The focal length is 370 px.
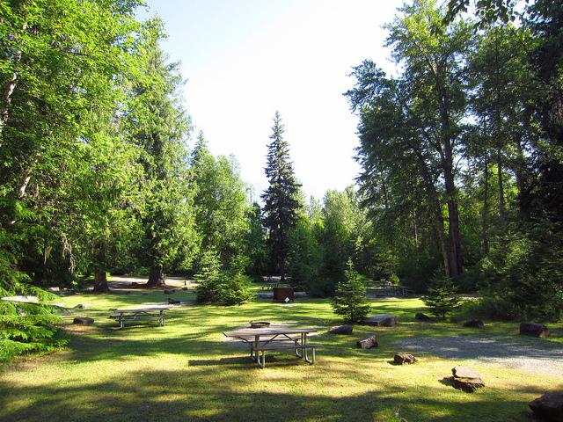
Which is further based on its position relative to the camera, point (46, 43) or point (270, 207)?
point (270, 207)

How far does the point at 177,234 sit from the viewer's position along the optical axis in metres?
28.3

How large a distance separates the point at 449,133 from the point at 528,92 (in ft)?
26.4

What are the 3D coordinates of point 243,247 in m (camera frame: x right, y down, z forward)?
(-3.96, 3.78, 38.56)

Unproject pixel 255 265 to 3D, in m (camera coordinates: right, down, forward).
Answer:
(-3.14, 6.54, 45.03)

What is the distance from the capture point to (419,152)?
24.9 m

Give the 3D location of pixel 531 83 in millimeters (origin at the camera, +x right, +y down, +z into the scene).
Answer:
(10076, -5153, 15000)

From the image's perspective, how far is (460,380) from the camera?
5.64 metres

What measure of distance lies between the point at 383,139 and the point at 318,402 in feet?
70.6

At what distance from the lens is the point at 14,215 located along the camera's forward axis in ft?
25.5

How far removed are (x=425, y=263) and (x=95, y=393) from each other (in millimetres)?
23330

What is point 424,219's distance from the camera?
26078 millimetres

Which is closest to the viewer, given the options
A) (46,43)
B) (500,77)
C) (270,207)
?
(46,43)

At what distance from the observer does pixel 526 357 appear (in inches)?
296

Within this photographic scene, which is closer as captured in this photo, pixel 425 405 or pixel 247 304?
pixel 425 405

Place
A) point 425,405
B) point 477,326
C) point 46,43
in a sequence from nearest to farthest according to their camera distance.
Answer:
1. point 425,405
2. point 46,43
3. point 477,326

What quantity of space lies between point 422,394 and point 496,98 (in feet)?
50.0

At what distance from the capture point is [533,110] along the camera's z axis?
54.0 feet

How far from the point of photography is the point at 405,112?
24.9 metres

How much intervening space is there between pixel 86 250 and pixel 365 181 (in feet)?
71.8

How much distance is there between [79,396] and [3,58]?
7235mm

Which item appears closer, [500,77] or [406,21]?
[500,77]

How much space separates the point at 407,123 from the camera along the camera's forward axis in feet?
77.7
